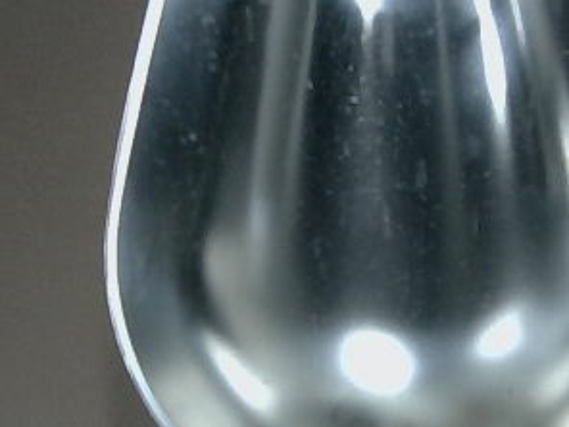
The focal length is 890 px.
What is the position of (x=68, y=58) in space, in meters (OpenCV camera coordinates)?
(-0.047, -0.034, 0.199)

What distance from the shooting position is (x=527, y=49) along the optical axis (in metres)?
0.180

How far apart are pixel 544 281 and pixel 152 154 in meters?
0.078

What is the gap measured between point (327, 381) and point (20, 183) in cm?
8.7

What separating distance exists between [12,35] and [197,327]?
81 millimetres

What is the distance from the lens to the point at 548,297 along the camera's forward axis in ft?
0.544

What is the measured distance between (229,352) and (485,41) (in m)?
0.081

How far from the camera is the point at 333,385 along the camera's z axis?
0.525ft

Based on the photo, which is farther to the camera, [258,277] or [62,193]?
[62,193]

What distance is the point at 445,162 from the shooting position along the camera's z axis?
172mm

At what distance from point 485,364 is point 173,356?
0.057 metres

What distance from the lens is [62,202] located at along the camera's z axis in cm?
20.4

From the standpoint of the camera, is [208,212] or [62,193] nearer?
[208,212]

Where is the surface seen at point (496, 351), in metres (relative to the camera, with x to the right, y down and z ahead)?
(0.040, 0.026, 0.163)

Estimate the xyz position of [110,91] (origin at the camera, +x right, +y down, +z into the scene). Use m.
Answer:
(-0.038, -0.027, 0.201)

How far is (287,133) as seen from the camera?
177 millimetres

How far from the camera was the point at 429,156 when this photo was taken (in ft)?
0.567

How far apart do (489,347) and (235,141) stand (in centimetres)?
6.3

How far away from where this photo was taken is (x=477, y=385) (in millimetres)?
160

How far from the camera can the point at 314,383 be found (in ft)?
0.526
